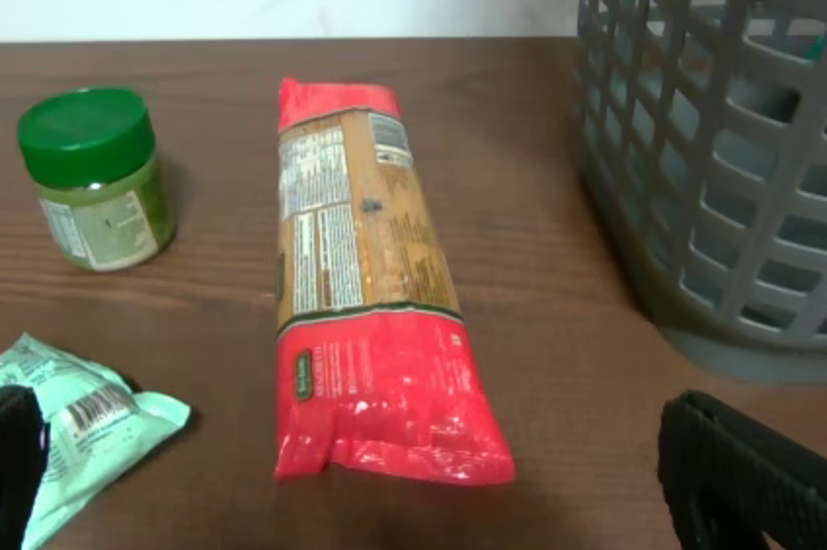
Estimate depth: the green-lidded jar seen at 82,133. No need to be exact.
around 32cm
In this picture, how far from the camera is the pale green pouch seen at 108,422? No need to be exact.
around 24cm
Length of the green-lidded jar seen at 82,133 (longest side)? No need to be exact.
around 10cm
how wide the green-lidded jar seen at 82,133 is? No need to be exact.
around 6cm
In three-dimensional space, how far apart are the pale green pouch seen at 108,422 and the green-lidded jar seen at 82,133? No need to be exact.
around 15cm
